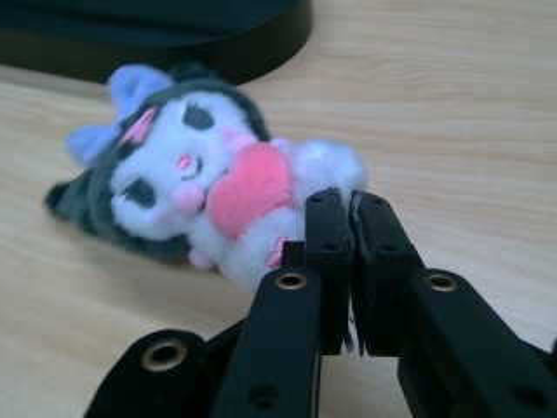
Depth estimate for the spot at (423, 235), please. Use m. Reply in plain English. The estimated depth of the spot at (423, 235) from the camera is 0.148 m.
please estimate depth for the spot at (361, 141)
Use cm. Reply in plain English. From where the picture was taken, the spot at (361, 141) is about 18.4 cm away.
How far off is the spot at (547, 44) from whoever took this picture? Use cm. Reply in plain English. The spot at (547, 44) sits 21.7 cm from the camera.
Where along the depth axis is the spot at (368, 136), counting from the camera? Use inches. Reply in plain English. Looking through the camera, the spot at (368, 136) is about 7.3 in away.
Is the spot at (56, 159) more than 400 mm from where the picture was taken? No
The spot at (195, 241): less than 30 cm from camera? Yes
